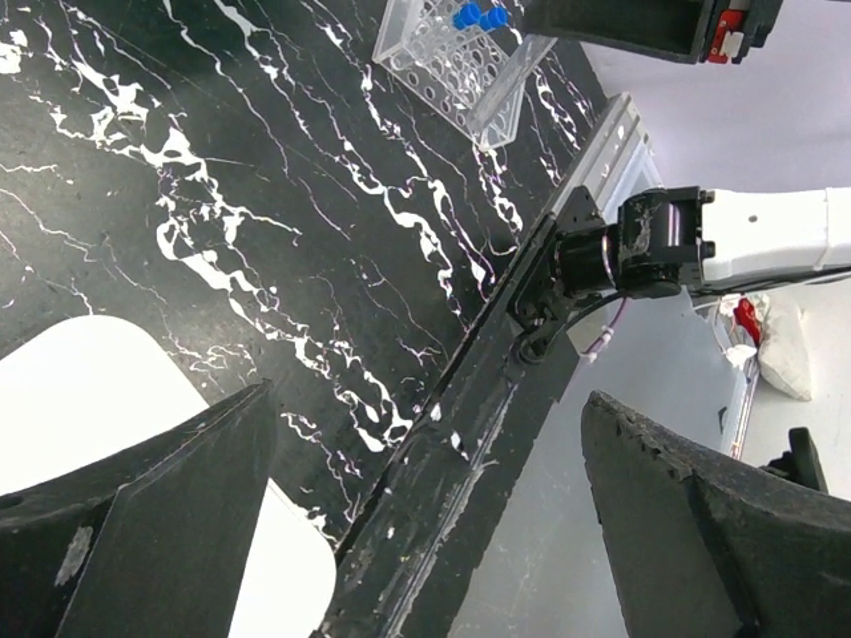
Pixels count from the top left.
Q: Determine the left-right offset of the black rail @ [479, 414] from the fingertips. Measure in mm.
A: right 40
Q: Tell me how far into the scene the black rail @ [479, 414] sits, measured from the camera. Measure in mm. Digits only.
A: 481
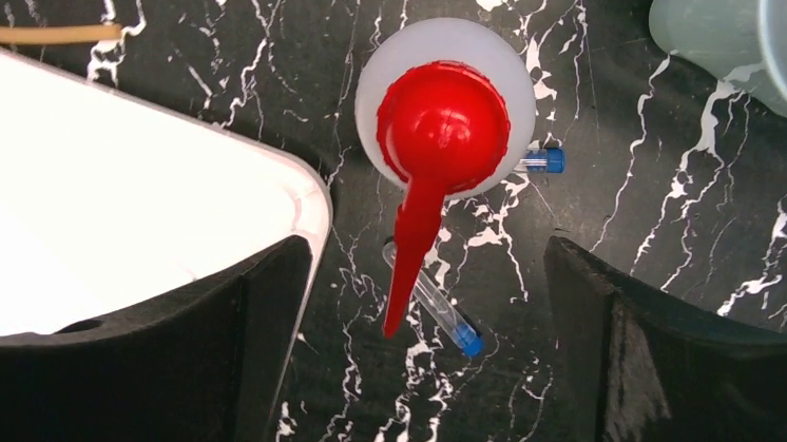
Q: Determine the left-right offset of the small white squeeze bottle @ [442, 104] from the fingertips. Measure in mm.
A: right 7
Q: Tell me how far into the scene the small white squeeze bottle @ [442, 104] sits, measured from the camera. Measure in mm. Digits only.
A: 98
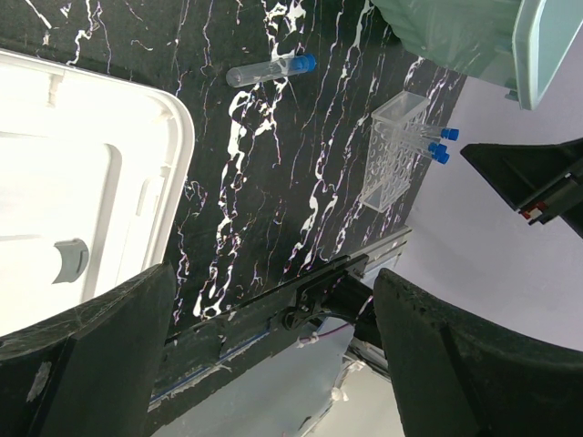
Q: Determine the left-right offset of the white tray @ [7, 182] from the fingertips. Measure in mm.
A: left 124
Q: Tell me how far into the scene the white tray @ [7, 182] sits, measured from the camera. Measure in mm. Digits only.
A: 183
